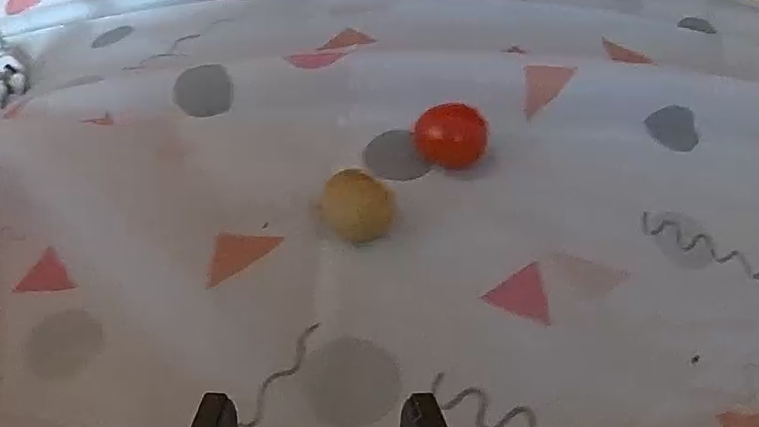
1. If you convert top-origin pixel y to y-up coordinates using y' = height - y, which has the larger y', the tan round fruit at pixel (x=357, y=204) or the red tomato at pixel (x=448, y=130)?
the red tomato
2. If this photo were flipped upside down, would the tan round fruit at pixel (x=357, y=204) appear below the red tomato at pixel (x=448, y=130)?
no
